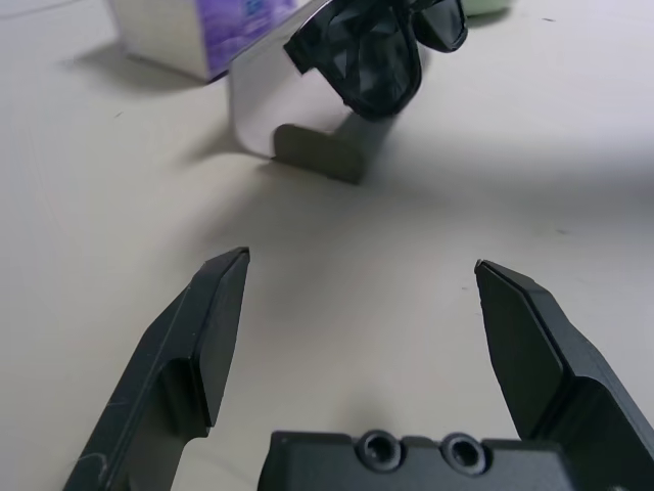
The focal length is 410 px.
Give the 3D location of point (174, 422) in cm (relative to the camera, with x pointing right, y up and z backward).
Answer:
(-3.0, -3.5, -7.9)

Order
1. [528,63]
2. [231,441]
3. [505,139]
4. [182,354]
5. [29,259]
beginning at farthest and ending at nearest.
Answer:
[528,63]
[505,139]
[29,259]
[231,441]
[182,354]

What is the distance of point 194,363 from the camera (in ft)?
0.253

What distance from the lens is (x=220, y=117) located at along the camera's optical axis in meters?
0.283

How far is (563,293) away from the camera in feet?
0.647

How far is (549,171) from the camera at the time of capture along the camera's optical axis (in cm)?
25.9

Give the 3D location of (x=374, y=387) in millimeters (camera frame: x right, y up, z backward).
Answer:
(20, -56, -162)

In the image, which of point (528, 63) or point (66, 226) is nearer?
point (66, 226)

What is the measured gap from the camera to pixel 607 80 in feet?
1.146

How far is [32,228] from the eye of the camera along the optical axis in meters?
0.206

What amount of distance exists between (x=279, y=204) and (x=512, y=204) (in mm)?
137

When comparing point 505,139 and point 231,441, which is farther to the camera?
point 505,139

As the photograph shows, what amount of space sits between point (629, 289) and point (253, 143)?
0.743ft

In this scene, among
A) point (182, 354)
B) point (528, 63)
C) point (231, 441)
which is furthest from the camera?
point (528, 63)

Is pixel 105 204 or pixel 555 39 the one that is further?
pixel 555 39

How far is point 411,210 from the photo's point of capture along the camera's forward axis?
0.753ft

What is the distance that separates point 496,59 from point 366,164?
0.747 feet

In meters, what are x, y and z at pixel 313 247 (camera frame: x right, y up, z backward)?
(-0.007, 0.000, -0.208)

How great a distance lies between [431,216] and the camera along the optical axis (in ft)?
0.744

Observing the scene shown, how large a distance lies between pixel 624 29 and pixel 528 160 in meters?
0.304

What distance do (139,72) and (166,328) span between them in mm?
309

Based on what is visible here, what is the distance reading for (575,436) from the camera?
3.17 inches

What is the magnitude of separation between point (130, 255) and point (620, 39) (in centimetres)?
50.5
